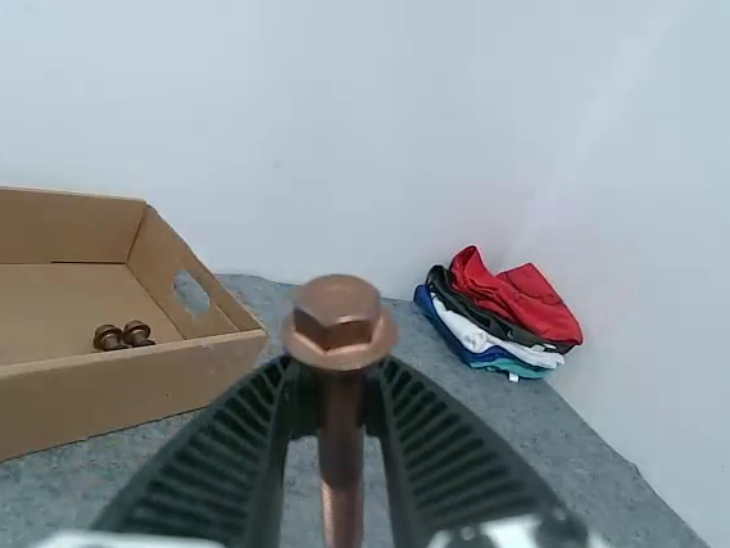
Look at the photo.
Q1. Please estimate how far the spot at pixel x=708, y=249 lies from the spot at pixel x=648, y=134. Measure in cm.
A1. about 16.6 cm

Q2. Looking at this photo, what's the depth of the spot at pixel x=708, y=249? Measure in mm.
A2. about 662 mm

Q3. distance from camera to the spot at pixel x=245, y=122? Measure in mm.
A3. about 549 mm

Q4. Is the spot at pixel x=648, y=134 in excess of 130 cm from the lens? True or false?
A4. false

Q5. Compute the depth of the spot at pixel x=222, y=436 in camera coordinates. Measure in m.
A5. about 0.098 m

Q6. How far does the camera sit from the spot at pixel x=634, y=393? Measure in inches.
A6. about 28.1 in

